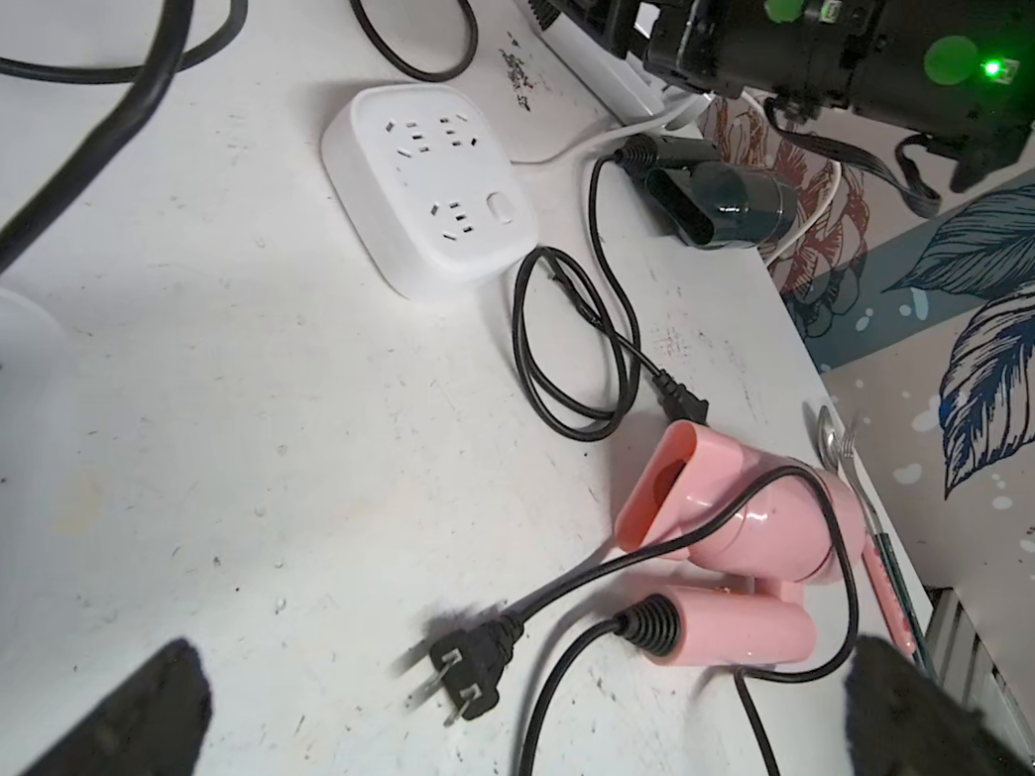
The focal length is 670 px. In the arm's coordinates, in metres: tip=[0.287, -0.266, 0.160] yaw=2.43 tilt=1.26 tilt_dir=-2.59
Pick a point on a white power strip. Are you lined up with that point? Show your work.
White power strip: pixel (422, 177)
Spot straight below the gripper: (151, 758)
Offset right in the image: about 0.039 m
Offset up in the image: about 0.212 m
Image right, in the arm's axes = (cos(yaw), sin(yaw)) = (cos(2.43), sin(2.43)) = (-0.757, 0.653)
Image up, in the arm's axes = (-sin(yaw), cos(yaw)) = (-0.653, -0.757)
Move = offset right * image right + offset up * image up = 0.039 * (-0.757, 0.653) + 0.212 * (-0.653, -0.757) = (-0.168, -0.135) m
New position = tip + move = (0.287, -0.266) + (-0.168, -0.135) = (0.119, -0.401) m
Length of the move = sqrt((-0.168)^2 + (-0.135)^2) = 0.216 m
Lined up (within 0.02 m)? 0.216 >= 0.02, so no
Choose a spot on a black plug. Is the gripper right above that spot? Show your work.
Black plug: pixel (469, 657)
Spot straight below the gripper: (151, 758)
Offset right in the image: about 0.093 m
Offset up in the image: about 0.033 m
Image right, in the arm's axes = (cos(yaw), sin(yaw)) = (cos(2.43), sin(2.43)) = (-0.757, 0.653)
Image up, in the arm's axes = (-sin(yaw), cos(yaw)) = (-0.653, -0.757)
Move = offset right * image right + offset up * image up = 0.093 * (-0.757, 0.653) + 0.033 * (-0.653, -0.757) = (-0.092, 0.036) m
New position = tip + move = (0.287, -0.266) + (-0.092, 0.036) = (0.195, -0.230) m
Length of the move = sqrt((-0.092)^2 + 0.036^2) = 0.099 m
Lined up (within 0.02 m)? 0.099 >= 0.02, so no
